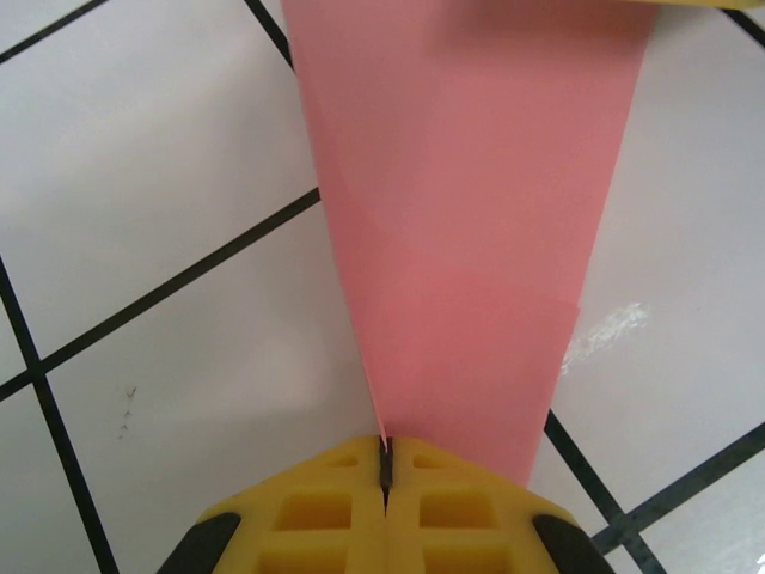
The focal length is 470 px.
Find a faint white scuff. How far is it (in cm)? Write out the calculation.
Location: (628, 317)
Edges: (564, 358), (647, 306)
Apparent size = sqrt((647 - 564)^2 + (358 - 306)^2) = 98 px
Real size ≈ 2.2 cm
Distance = focal length * real size / apparent size = 470 * 2.2 / 98 = 10.6 cm
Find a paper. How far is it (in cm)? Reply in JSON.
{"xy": [466, 120], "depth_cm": 11.7}
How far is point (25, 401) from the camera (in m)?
0.117
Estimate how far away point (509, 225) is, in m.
0.111
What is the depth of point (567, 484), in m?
0.097
